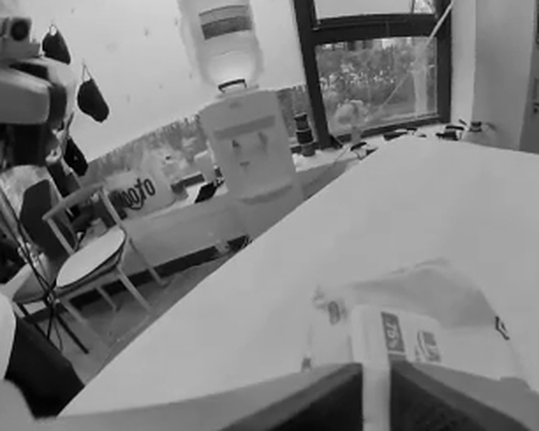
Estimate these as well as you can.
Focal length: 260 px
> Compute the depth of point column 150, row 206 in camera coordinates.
1.58 m
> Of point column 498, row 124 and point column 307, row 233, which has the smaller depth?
point column 307, row 233
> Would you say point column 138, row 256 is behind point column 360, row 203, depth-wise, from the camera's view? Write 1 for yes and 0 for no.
1
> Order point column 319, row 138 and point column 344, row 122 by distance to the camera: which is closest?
point column 344, row 122
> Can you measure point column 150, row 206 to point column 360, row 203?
1.48 m
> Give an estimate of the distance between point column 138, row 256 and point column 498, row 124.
2.20 m
